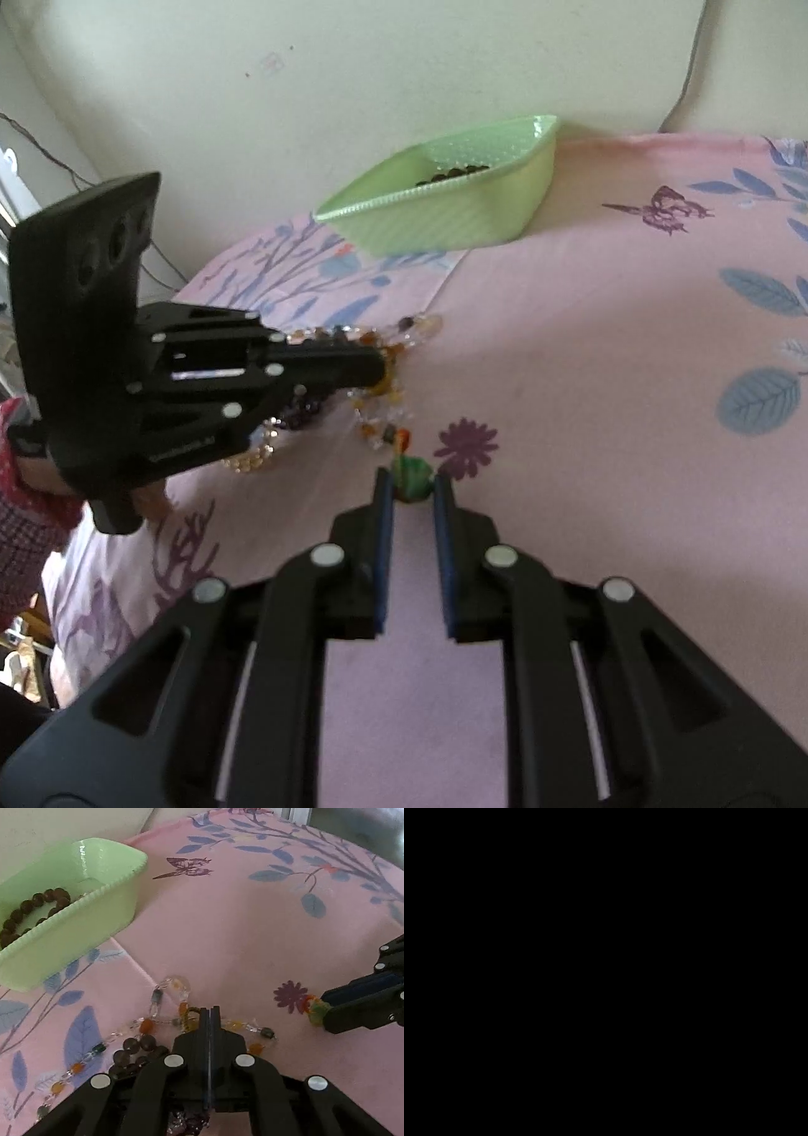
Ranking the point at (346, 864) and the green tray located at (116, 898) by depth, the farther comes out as the point at (346, 864).
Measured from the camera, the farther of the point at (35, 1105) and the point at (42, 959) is the point at (42, 959).
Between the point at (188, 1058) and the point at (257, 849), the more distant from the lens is the point at (257, 849).
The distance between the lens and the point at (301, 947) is 17.7 cm.
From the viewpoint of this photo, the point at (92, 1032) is 13.5 cm away.
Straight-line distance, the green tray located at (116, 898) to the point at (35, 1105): 15.7 cm.
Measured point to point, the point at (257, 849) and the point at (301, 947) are 19.7 cm apart.
